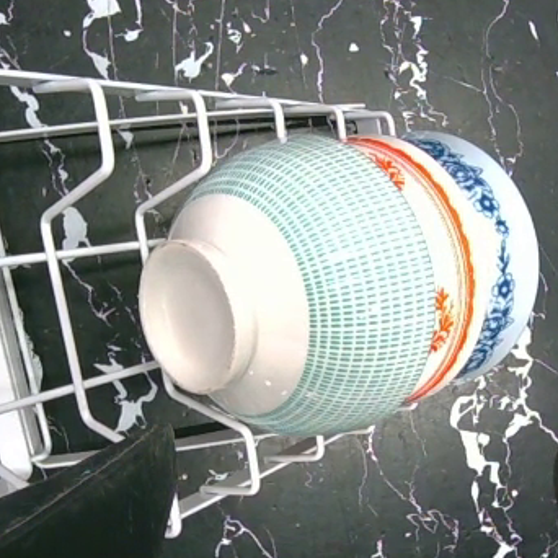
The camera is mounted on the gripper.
<question>Which is in closer range of the fingertips, the teal-grid bowl @ (346, 222) or the blue-patterned bowl @ (488, 186)?
Options: the teal-grid bowl | the blue-patterned bowl</question>
<answer>the teal-grid bowl</answer>
